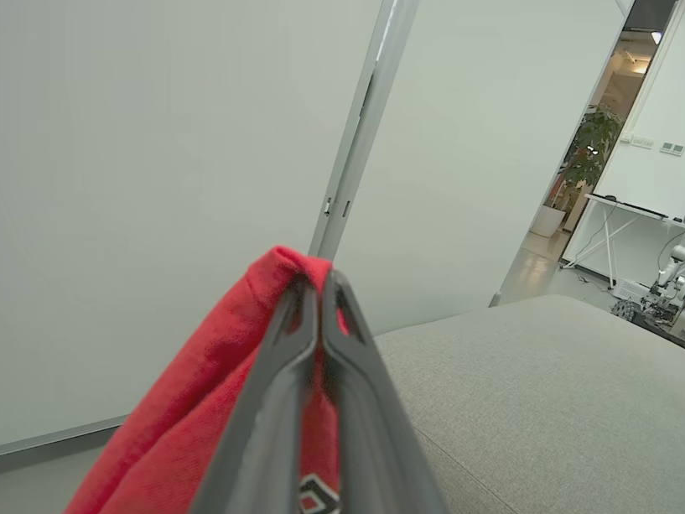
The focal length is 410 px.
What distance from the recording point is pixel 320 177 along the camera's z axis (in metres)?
0.749

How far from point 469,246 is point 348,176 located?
0.610 meters

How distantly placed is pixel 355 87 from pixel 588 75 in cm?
98.0

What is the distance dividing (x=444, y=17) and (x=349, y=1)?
25.4 centimetres

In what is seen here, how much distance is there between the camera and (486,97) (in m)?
0.992

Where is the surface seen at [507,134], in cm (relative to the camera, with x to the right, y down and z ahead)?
(44.0, -32.9, 113.2)

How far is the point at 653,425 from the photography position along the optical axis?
612 millimetres

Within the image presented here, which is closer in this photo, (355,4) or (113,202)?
(113,202)

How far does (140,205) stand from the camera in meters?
0.535

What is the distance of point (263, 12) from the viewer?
53.3 cm

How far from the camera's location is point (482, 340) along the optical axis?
71.7cm

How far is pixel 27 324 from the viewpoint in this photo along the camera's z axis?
495mm

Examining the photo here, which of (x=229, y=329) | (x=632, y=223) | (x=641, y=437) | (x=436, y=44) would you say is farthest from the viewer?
(x=632, y=223)

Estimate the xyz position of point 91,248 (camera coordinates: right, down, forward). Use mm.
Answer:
(-332, -12, 514)

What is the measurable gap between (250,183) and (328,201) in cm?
19.0

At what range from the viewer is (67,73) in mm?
412

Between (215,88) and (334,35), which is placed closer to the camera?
(215,88)

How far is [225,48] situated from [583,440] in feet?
2.199

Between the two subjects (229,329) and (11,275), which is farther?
(11,275)

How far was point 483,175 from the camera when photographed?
113.7cm

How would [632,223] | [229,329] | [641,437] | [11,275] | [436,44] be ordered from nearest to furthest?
1. [229,329]
2. [11,275]
3. [641,437]
4. [436,44]
5. [632,223]

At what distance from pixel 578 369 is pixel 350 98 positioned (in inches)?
23.67

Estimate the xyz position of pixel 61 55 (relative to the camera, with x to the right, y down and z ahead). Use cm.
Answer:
(-29.6, -21.4, 40.1)
